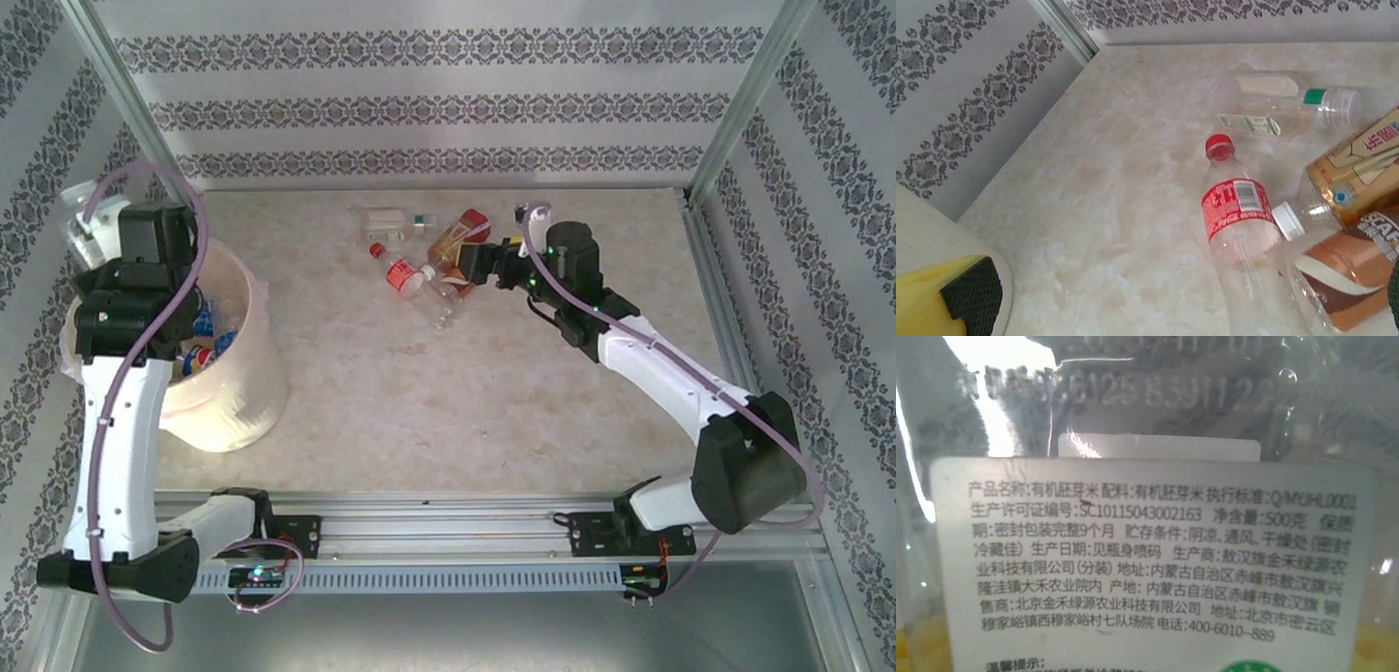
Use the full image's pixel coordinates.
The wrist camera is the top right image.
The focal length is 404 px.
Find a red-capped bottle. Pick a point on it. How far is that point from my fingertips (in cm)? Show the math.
Where the fingertips would meet: pixel (1196, 274), depth ≈ 9.3 cm
Red-capped bottle: pixel (1232, 216), depth ≈ 33.7 cm
Forward = object depth - fingertip depth = 33.7 - 9.3 = 24.4 cm
Right of the fingertips ≈ 3.2 cm
Down from the fingertips ≈ 4.3 cm
Total distance = √(forward² + right² + down²) = √(24.4² + 3.2² + 4.3²) = 25.0 cm
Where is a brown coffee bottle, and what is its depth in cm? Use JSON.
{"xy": [1389, 246], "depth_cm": 27.0}
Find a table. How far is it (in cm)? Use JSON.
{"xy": [1090, 212], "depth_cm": 51.2}
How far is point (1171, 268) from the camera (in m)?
0.404
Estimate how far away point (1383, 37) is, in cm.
48.8
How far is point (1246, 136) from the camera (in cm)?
47.7
